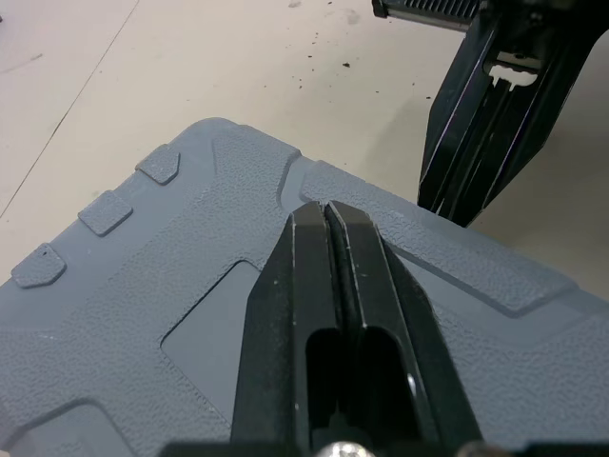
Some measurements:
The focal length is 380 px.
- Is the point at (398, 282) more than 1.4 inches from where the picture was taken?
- Yes
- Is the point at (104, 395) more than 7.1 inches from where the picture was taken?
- No
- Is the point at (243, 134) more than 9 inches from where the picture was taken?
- No
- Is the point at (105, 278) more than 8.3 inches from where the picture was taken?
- No
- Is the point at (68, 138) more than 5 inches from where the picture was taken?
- Yes
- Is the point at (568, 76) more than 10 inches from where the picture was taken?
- No
